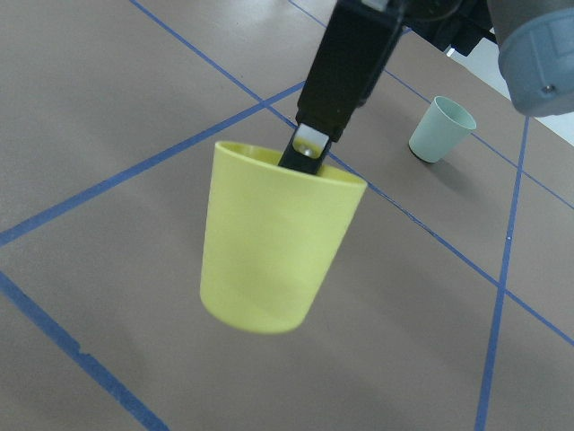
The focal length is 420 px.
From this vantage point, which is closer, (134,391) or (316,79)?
(316,79)

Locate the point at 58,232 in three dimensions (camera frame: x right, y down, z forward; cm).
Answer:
(-18.0, 1.2, 32.7)

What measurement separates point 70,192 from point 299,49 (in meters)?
0.53

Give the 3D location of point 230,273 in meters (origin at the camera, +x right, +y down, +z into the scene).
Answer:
(-0.030, 0.029, 0.216)

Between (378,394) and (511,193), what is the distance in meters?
0.54

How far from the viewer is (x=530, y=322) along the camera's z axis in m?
0.52

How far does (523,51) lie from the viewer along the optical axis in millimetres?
269

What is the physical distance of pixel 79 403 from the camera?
0.26 meters

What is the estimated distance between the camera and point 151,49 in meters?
0.55

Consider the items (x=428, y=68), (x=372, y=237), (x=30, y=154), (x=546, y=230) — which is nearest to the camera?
(x=30, y=154)

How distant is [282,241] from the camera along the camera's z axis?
0.20m

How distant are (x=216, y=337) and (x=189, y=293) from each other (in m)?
0.04

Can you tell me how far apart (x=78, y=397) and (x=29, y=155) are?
0.705 ft

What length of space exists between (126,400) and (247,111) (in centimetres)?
38.4

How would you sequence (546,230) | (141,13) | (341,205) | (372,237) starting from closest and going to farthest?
(341,205) → (372,237) → (141,13) → (546,230)

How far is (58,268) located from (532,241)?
0.66 meters

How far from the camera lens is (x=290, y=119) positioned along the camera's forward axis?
0.58 meters

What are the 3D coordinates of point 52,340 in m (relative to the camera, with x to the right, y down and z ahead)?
(-0.156, 0.082, 0.276)

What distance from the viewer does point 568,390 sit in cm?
46.8

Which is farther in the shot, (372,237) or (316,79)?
(372,237)

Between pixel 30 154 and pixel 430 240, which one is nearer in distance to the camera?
pixel 30 154

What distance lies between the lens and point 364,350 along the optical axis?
38.1 cm

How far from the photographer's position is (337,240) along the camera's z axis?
8.71 inches
